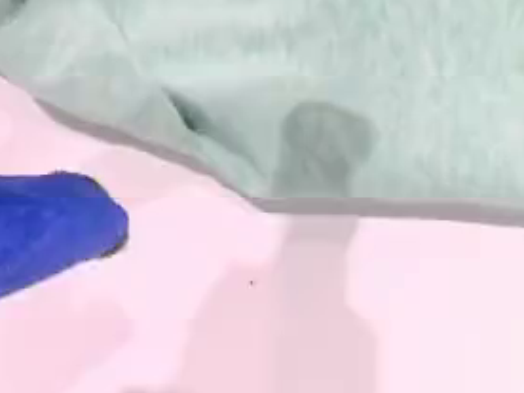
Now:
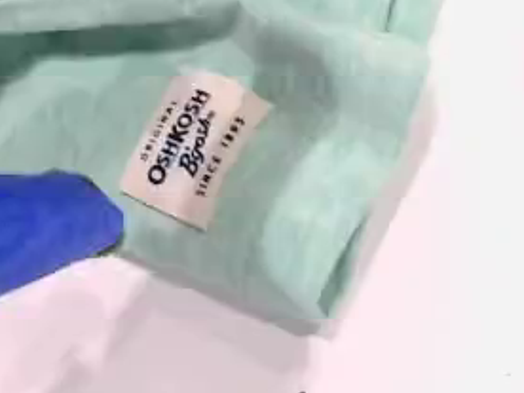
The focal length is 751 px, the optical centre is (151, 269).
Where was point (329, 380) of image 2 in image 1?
out of view
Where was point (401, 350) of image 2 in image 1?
out of view
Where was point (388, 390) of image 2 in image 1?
out of view
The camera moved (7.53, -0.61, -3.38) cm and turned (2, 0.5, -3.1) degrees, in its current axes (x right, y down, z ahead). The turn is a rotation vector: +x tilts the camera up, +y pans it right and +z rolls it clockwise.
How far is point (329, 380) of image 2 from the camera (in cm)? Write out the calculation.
Match in image 1: out of view, so can't triangulate
Depth by eye ≈ 11.6 cm
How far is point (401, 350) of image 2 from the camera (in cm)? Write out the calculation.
Match in image 1: out of view, so can't triangulate
Depth by eye ≈ 11.0 cm
